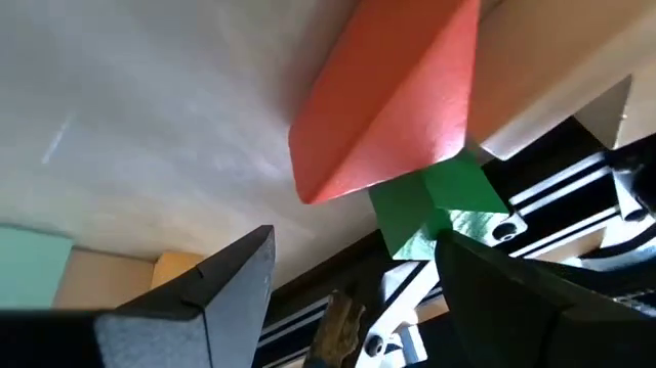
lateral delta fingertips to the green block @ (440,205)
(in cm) Looks like 2.5 cm to the right.
